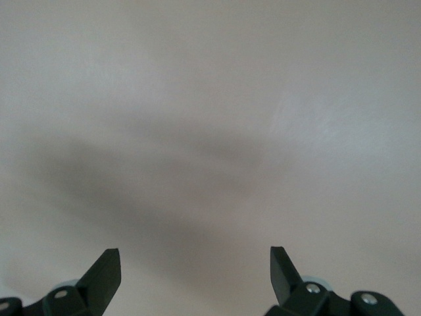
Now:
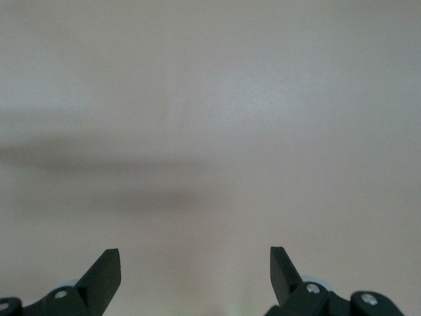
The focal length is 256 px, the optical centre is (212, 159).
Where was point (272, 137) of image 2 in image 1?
[396, 243]
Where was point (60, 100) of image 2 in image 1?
[136, 107]
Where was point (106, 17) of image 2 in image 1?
[220, 21]
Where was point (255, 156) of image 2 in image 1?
[360, 258]
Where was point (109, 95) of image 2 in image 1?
[193, 117]
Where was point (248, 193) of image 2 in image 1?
hidden
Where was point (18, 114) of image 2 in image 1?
[88, 109]
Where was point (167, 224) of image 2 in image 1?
[211, 294]
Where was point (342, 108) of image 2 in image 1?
out of view
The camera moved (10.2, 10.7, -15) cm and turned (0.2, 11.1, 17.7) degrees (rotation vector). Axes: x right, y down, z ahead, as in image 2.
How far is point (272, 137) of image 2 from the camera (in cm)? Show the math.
In image 1: (396, 243)
Lens distortion: small
Corrected for the turn = (396, 243) rotated by (-0.2, -11.1, -17.7) degrees = (344, 188)
Parallax in x = 344 − 272 = 72 px
Pixels from centre = 344 − 212 = 132 px
Depth = (focal length × move right − pixels from centre × move ahead) ÷ parallax = (256 × 10.2 − 132 × (-15)) ÷ 72 = (2611.2 − (-1980)) ÷ 72 = 4591.2 ÷ 72 = 63.8 cm
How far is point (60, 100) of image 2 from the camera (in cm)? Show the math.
In image 1: (136, 107)
Lens distortion: small
Corrected for the turn = (136, 107) rotated by (-0.2, -11.1, -17.7) degrees = (65, 139)
Parallax in y = 139 − 100 = 39 px
Pixels from centre = 139 − 159 = -20 px
Depth = (focal length × move down − pixels from centre × move ahead) ÷ parallax = (256 × 10.7 − (-20) × (-15)) ÷ 39 = (2739.2 − 300) ÷ 39 = 2439.2 ÷ 39 = 62.5 cm
